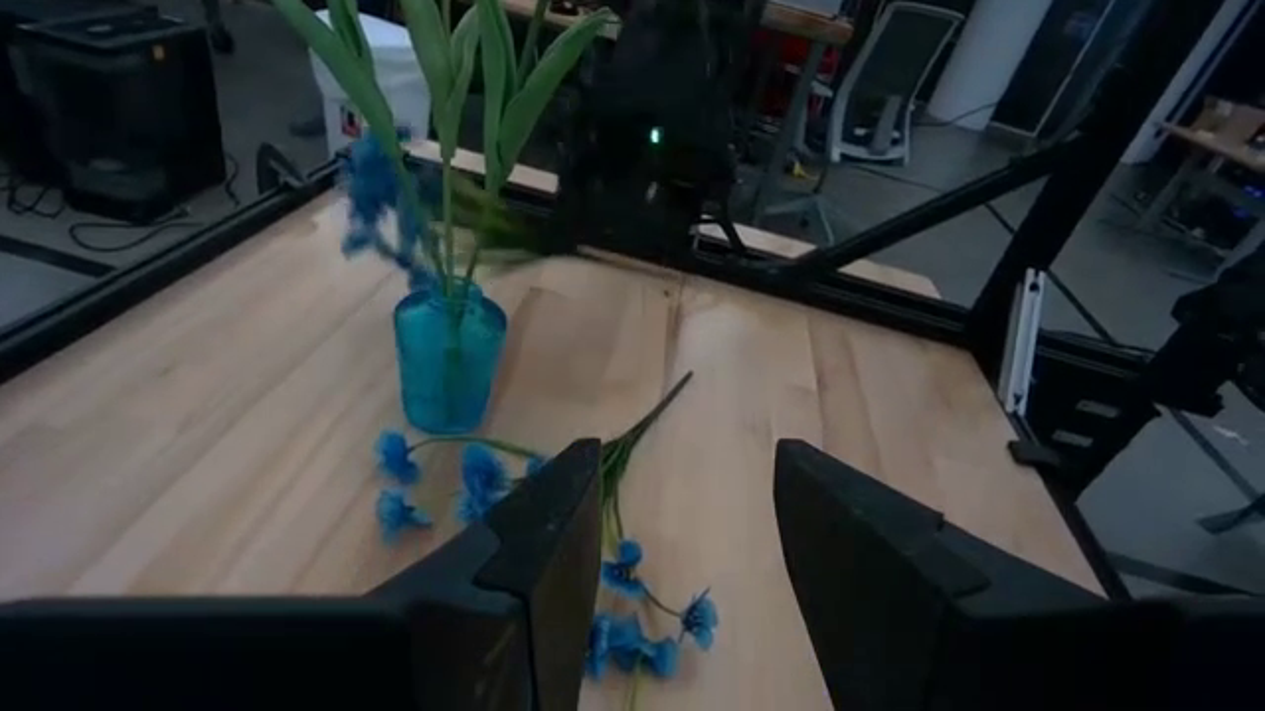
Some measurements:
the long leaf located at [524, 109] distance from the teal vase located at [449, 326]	15.0 cm
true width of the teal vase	6.2 cm
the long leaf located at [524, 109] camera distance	29.5 cm
